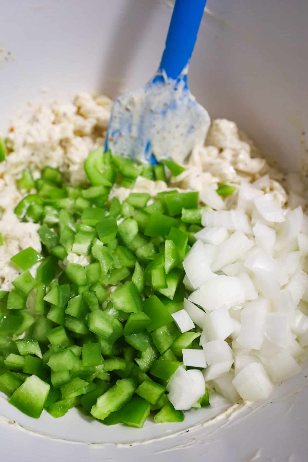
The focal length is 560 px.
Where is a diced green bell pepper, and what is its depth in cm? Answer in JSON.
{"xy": [31, 396], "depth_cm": 19.1}
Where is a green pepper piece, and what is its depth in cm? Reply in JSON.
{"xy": [130, 413], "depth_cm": 19.3}
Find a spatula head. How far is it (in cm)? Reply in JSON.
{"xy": [157, 122], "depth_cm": 25.1}
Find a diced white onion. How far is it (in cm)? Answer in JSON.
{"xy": [219, 293], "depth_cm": 20.3}
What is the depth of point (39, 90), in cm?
26.1
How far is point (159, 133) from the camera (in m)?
0.253
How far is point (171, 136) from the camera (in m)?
0.255
